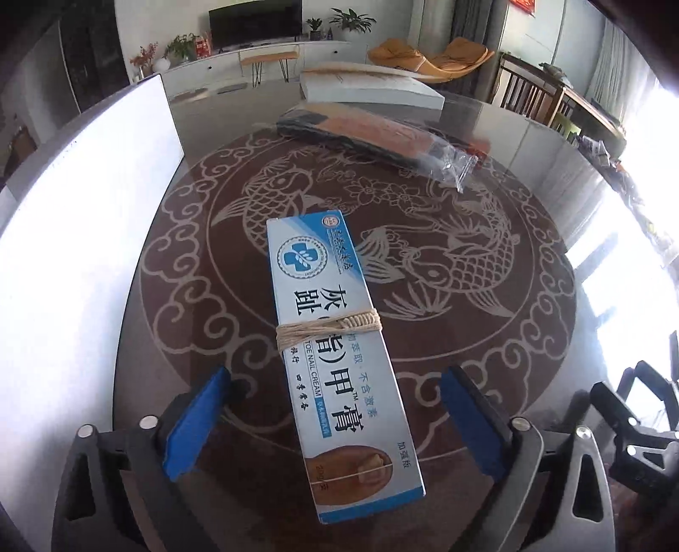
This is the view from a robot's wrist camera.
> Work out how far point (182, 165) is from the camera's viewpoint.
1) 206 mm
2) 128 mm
1
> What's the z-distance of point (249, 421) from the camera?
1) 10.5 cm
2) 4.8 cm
1
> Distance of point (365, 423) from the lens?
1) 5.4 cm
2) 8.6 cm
2
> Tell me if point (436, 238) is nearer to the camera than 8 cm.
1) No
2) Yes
1
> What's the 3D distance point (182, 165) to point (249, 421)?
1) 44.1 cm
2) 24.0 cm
2
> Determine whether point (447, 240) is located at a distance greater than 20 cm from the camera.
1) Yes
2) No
2
